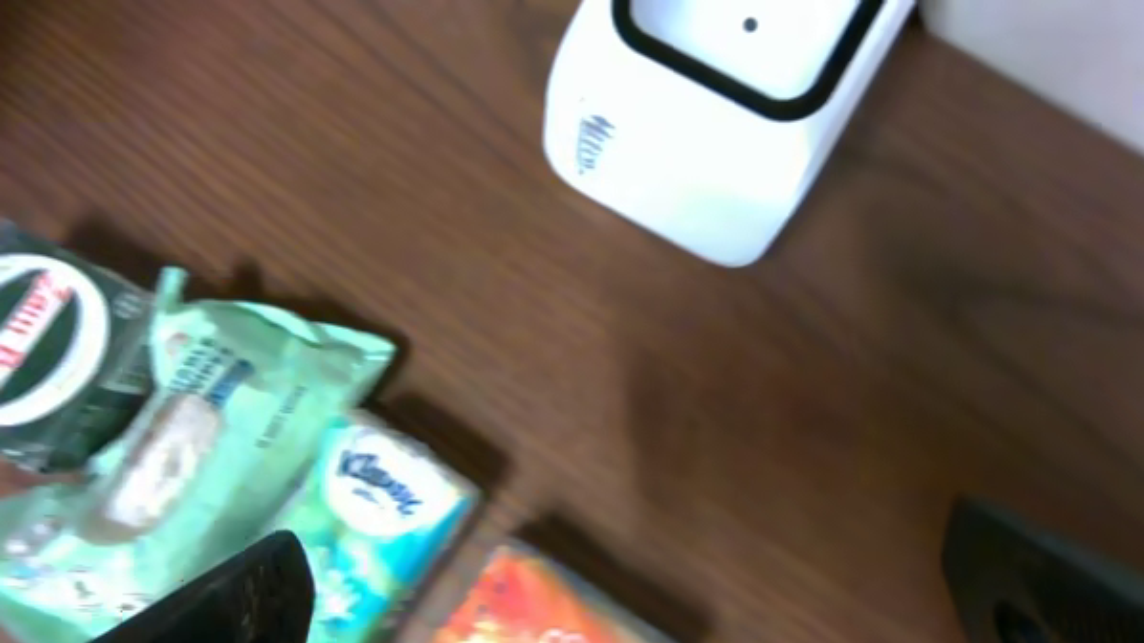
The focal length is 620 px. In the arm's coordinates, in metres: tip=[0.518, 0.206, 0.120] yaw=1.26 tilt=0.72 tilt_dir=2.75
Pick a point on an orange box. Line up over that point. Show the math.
Orange box: at (557, 642)
Spot straight below the gripper: (582, 546)
Error right in the picture ≈ -0.008 m
Error up in the picture ≈ -0.026 m
Picture right, in the arm's axes = (cos(yaw), sin(yaw)) = (cos(1.26), sin(1.26)) = (0.306, 0.952)
Picture up, in the arm's axes = (-sin(yaw), cos(yaw)) = (-0.952, 0.306)
Move = error right × picture right + error up × picture up = -0.008 × (0.306, 0.952) + (-0.026) × (-0.952, 0.306) = (0.022, -0.016) m
Target = tip + move = (0.518, 0.206) + (0.022, -0.016) = (0.540, 0.190) m
Length of the move = √(0.022² + (-0.016)²) = 0.027 m
Lined up before the move (within 0.02 m)? 0.027 ≥ 0.02, so no
